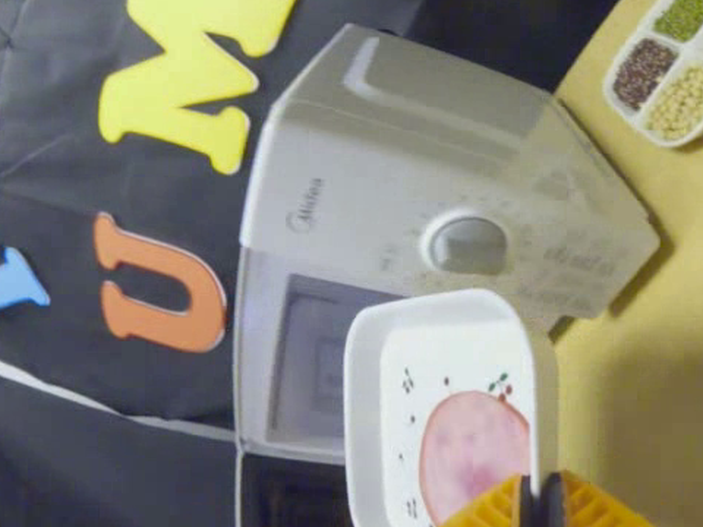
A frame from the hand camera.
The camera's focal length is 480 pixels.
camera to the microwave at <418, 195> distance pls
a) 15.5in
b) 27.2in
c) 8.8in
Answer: c
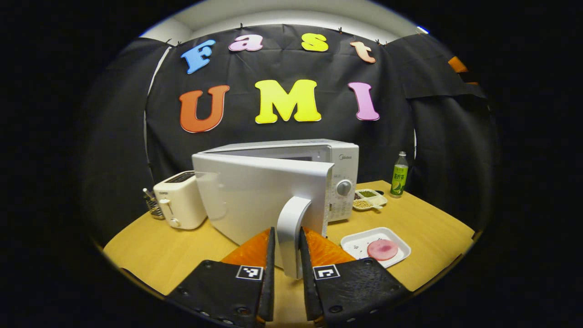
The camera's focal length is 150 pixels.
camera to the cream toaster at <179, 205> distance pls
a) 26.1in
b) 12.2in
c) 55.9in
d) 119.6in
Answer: b
